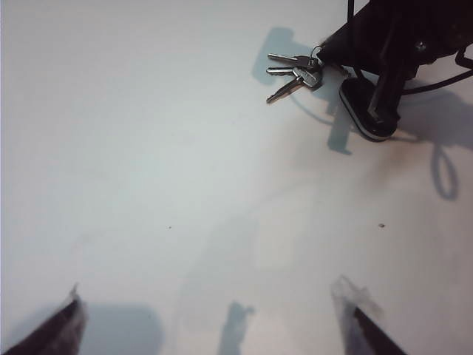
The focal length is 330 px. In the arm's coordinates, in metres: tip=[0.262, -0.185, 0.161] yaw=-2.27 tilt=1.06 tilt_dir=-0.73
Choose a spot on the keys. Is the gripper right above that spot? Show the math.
Keys: pixel (295, 74)
Going straight down, the gripper lands at: (211, 351)
Error right in the image ≈ 0.063 m
Error up in the image ≈ 0.237 m
Image right, in the arm's axes = (cos(yaw), sin(yaw)) = (cos(-2.27), sin(-2.27)) = (-0.644, -0.765)
Image up, in the arm's axes = (-sin(yaw), cos(yaw)) = (0.765, -0.644)
Move = error right * image right + error up * image up = 0.063 * (-0.644, -0.765) + 0.237 * (0.765, -0.644) = (0.141, -0.201) m
New position = tip + move = (0.262, -0.185) + (0.141, -0.201) = (0.403, -0.386) m
Distance to move = sqrt(0.141^2 + (-0.201)^2) = 0.246 m
Lined up (within 0.02 m)? 0.246 >= 0.02, so no
